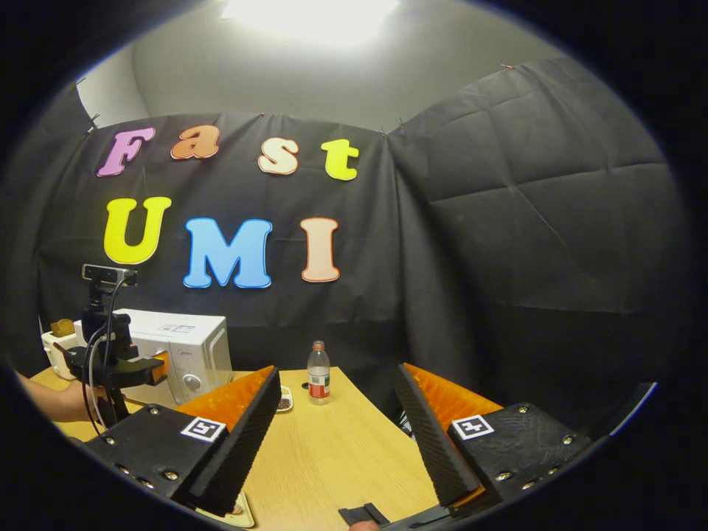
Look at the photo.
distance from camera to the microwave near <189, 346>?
approx. 37.9 cm
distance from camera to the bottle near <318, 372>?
approx. 55.8 cm
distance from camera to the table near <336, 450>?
approx. 35.1 cm
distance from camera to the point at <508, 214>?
approx. 53.0 cm
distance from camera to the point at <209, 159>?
approx. 80.4 cm
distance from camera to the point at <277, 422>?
approx. 43.7 cm
